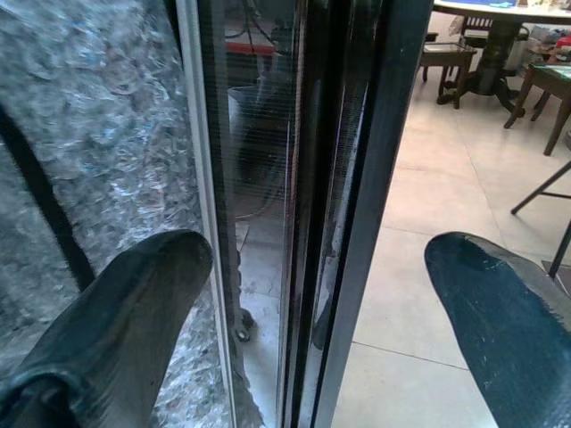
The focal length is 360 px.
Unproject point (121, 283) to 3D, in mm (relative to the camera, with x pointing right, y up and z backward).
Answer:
(-30, -13, -65)

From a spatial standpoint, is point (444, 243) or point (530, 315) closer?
point (530, 315)

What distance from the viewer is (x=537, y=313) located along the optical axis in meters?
0.062

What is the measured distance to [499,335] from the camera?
2.79 inches

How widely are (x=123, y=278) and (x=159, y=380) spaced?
0.024m

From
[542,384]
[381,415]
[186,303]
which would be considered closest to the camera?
[542,384]

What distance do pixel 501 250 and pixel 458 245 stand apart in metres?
0.011

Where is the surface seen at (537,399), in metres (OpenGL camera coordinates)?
(0.043, -0.032, -0.061)

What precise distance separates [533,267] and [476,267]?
11mm

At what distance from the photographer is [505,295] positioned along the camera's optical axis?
0.229 ft

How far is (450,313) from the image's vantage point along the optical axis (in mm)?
90

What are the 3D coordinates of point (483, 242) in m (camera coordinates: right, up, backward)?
(0.044, -0.007, -0.080)

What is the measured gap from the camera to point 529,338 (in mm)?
63

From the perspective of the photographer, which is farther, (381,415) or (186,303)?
(381,415)

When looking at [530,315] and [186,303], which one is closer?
[530,315]

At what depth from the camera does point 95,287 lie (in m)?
0.066

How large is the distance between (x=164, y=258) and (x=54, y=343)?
24 millimetres

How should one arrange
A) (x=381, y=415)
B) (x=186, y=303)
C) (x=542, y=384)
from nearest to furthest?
(x=542, y=384) < (x=186, y=303) < (x=381, y=415)

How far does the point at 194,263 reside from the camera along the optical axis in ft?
0.304

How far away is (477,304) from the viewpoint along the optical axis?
7.8 centimetres

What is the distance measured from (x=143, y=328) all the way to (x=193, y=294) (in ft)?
0.090

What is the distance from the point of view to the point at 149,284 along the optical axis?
67 mm
